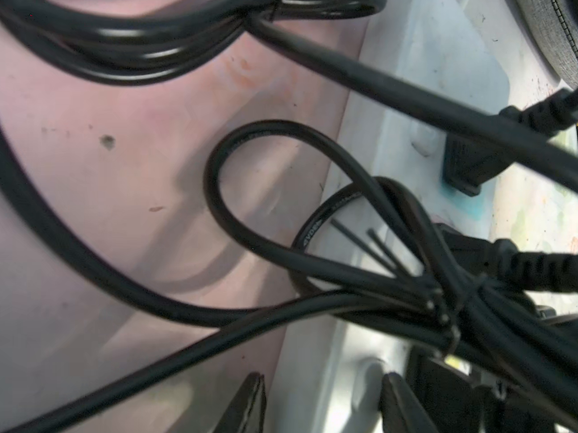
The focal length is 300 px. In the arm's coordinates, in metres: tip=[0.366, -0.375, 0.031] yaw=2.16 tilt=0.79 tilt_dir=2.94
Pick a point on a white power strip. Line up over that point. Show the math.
White power strip: at (423, 43)
Where the gripper would land: (317, 376)
Error right in the picture: about 0.038 m
Error up in the picture: about 0.108 m
Picture right, in the arm's axes = (cos(yaw), sin(yaw)) = (cos(2.16), sin(2.16)) = (-0.556, 0.831)
Picture up, in the arm's axes = (-sin(yaw), cos(yaw)) = (-0.831, -0.556)
Move = error right * picture right + error up * picture up = 0.038 * (-0.556, 0.831) + 0.108 * (-0.831, -0.556) = (-0.111, -0.028) m
Goal = tip + move = (0.366, -0.375) + (-0.111, -0.028) = (0.255, -0.403) m
Length of the move = sqrt((-0.111)^2 + (-0.028)^2) = 0.114 m
Lined up before the move (within 0.02 m)? 0.114 >= 0.02, so no
